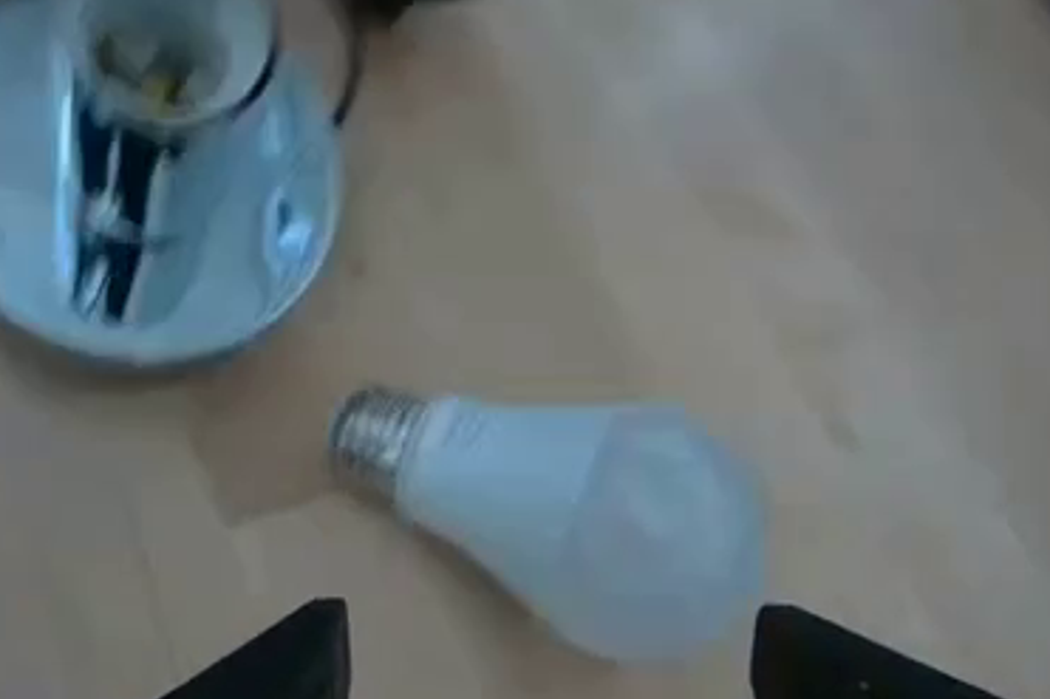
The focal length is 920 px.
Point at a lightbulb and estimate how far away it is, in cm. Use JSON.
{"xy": [558, 522], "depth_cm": 19.7}
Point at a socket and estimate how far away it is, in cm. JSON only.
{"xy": [134, 159], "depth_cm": 21.0}
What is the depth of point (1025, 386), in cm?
28.8
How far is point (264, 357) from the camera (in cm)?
23.6
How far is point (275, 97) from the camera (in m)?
0.245
